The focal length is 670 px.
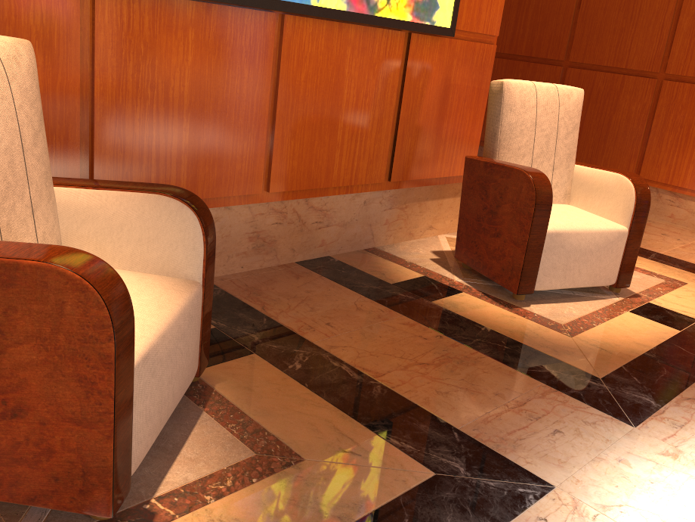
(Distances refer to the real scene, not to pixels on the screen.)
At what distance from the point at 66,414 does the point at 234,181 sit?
158cm

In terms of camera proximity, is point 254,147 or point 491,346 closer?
point 491,346

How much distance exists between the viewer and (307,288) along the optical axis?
2.94 m

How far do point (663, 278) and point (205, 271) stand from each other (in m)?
2.84

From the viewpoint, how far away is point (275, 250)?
3.14m

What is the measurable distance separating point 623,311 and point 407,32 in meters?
1.69

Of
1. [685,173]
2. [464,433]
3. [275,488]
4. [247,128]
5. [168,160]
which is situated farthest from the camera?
[685,173]

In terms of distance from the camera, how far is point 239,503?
5.21 feet

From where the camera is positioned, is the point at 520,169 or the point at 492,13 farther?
the point at 492,13

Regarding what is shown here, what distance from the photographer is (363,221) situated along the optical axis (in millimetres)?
3505

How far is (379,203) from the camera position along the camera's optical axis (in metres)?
3.55

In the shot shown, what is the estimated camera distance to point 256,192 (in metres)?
2.90

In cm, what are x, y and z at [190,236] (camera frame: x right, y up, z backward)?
(-44, 7, -188)

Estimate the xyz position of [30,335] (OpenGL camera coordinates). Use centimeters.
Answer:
(-61, -14, -131)

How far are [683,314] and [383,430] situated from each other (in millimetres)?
1975

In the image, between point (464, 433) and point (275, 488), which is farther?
point (464, 433)

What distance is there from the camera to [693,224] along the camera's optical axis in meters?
5.05

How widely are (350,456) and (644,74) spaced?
447cm

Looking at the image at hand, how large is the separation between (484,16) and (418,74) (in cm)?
59

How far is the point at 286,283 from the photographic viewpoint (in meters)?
2.97

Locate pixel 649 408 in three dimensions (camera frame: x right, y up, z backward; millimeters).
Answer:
(1020, -499, -2264)

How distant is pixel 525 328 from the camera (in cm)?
280

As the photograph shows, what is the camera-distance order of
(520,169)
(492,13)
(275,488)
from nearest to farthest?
1. (275,488)
2. (520,169)
3. (492,13)
